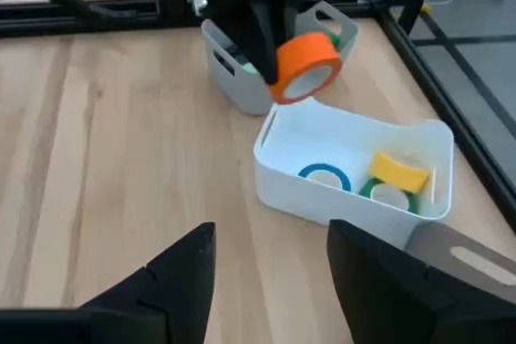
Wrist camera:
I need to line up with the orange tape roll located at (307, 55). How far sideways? right: 4.1cm
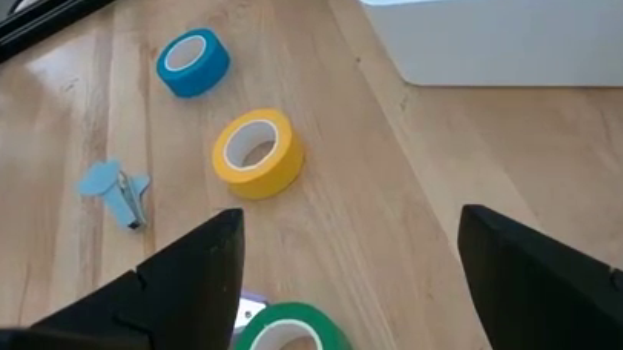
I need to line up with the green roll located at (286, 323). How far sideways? left: 2.0cm
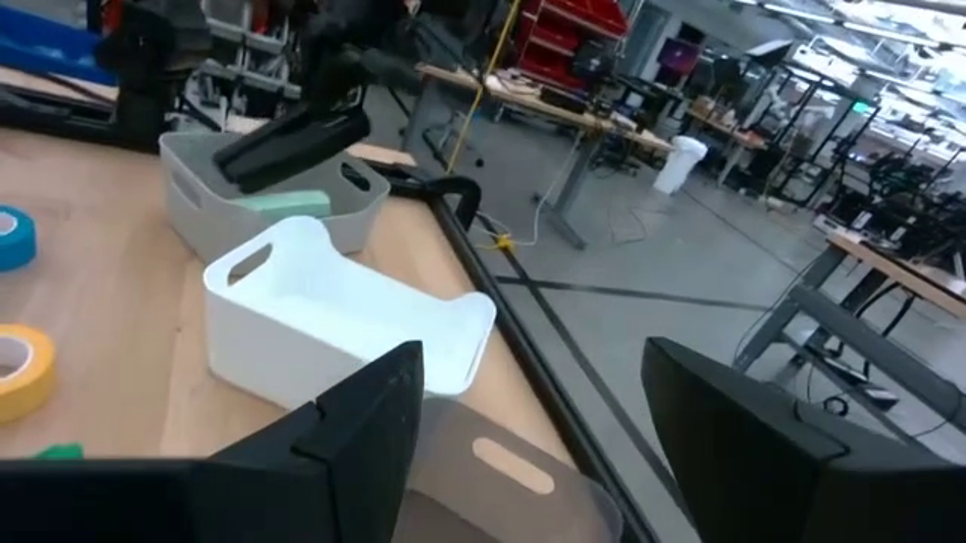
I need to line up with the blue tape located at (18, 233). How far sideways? left: 36.2cm
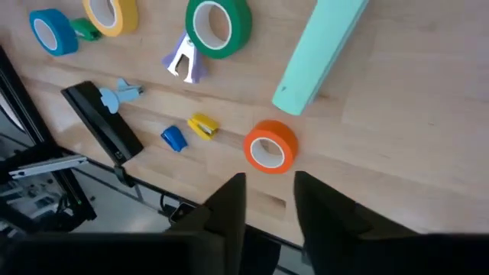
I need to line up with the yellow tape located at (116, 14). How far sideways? left: 16.0cm
